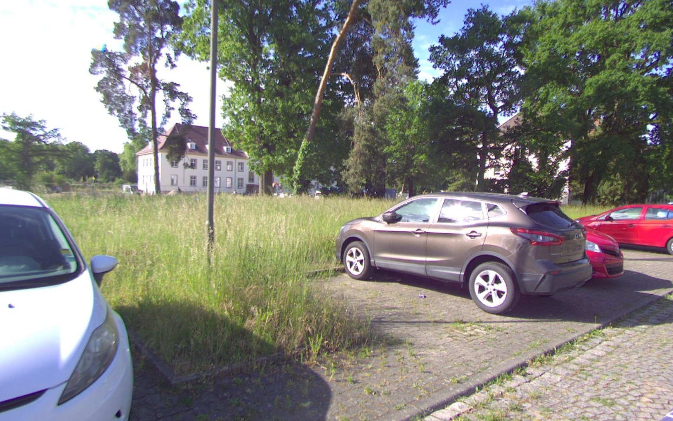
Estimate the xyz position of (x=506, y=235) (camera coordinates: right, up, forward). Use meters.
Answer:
(2.23, -0.32, 5.67)

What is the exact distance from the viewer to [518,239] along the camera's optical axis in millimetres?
5588

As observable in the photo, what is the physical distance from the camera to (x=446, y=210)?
6505 mm

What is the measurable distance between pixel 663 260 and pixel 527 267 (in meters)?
8.22

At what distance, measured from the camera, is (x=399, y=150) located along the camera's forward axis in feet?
192

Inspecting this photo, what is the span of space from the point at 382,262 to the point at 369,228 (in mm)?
601

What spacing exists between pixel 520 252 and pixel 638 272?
545 centimetres

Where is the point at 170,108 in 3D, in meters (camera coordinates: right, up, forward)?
(-17.51, 10.32, 45.02)

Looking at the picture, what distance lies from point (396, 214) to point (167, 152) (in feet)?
131

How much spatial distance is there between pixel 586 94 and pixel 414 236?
4186 centimetres

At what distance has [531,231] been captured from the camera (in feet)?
18.3

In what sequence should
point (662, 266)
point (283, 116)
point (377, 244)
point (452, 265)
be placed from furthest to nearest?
point (283, 116), point (662, 266), point (377, 244), point (452, 265)

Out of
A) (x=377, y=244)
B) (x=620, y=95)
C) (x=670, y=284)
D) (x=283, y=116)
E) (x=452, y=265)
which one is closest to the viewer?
(x=452, y=265)

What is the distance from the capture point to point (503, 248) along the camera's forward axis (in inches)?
225

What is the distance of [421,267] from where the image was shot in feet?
22.1

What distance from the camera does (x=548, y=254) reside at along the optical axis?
548cm

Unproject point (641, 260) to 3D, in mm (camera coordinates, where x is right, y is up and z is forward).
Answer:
(7719, -1216, 10962)

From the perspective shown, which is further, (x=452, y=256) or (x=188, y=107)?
(x=188, y=107)

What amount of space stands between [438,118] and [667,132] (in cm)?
1988

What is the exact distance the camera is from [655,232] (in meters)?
13.0

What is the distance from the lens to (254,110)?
31.7 m

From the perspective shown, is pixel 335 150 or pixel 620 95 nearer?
pixel 335 150

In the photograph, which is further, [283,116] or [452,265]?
[283,116]
